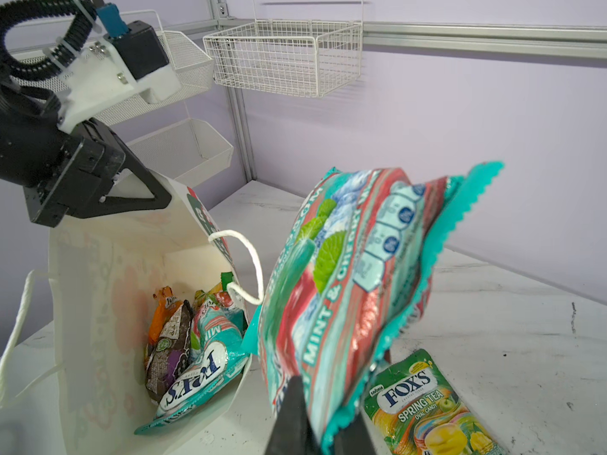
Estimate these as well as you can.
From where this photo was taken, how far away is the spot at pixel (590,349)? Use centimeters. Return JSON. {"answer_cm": 44.4}
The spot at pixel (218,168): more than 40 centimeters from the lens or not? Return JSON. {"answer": true}
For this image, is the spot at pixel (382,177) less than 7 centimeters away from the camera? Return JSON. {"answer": false}
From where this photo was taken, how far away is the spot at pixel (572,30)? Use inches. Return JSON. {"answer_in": 14.2}
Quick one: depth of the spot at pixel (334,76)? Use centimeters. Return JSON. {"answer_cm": 60.1}
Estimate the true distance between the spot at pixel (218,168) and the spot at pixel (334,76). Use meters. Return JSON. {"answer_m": 0.323}
